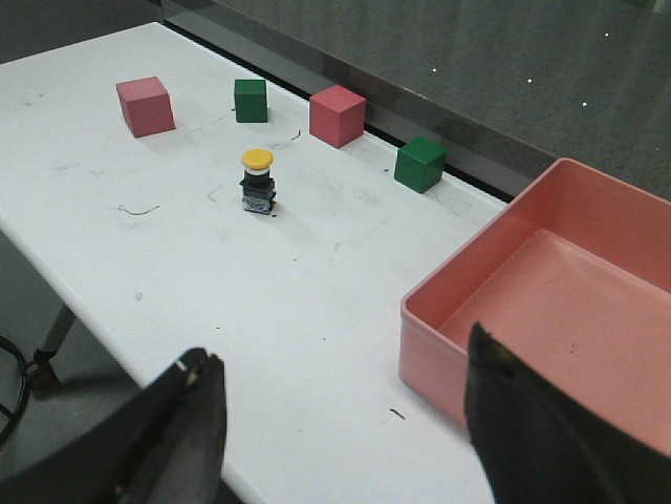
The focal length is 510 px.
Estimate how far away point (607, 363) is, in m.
0.509
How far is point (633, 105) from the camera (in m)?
0.706
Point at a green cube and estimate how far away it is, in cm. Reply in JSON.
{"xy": [420, 158], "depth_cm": 67.3}
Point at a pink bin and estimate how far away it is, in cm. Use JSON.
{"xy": [564, 277], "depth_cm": 58.8}
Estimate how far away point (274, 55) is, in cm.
87.4
